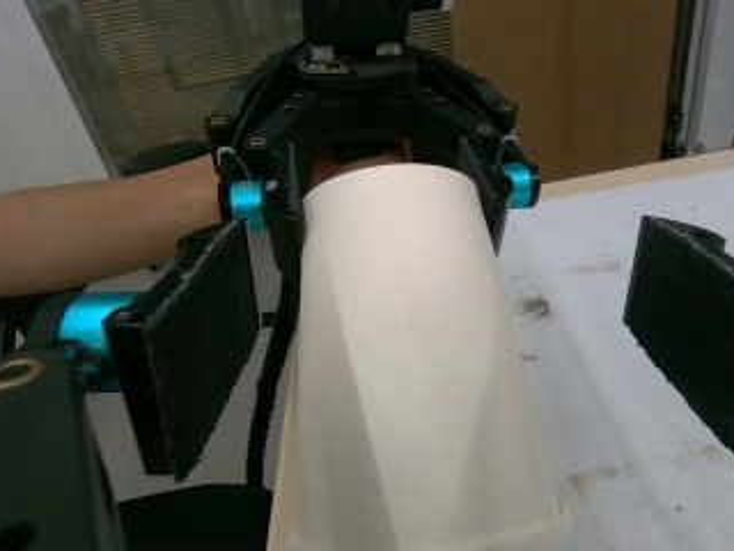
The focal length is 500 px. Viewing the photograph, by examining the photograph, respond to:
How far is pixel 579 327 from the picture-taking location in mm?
329

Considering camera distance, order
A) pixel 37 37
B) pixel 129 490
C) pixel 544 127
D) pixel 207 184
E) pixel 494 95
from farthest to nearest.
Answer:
1. pixel 37 37
2. pixel 544 127
3. pixel 129 490
4. pixel 207 184
5. pixel 494 95

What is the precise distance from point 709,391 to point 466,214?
2.86 inches

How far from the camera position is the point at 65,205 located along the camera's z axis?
0.34 m

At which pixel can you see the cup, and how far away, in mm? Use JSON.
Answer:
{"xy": [407, 370], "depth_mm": 106}

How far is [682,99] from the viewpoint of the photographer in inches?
71.64

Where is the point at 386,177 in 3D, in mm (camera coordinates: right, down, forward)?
(5, -25, 127)

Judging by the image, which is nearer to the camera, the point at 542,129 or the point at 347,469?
the point at 347,469

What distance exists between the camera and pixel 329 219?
12.8 cm

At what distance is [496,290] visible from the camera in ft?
0.41

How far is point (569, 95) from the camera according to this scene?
68.57 inches

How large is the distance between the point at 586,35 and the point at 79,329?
6.371ft

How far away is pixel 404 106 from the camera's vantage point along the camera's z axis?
201 millimetres

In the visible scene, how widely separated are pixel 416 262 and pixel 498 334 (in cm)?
2.6

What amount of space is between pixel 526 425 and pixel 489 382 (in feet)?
0.04

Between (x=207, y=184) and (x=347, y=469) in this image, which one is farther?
(x=207, y=184)

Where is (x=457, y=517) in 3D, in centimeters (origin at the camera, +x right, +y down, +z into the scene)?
(1.8, 4.7, 9.5)

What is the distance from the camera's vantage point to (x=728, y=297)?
2.49 inches
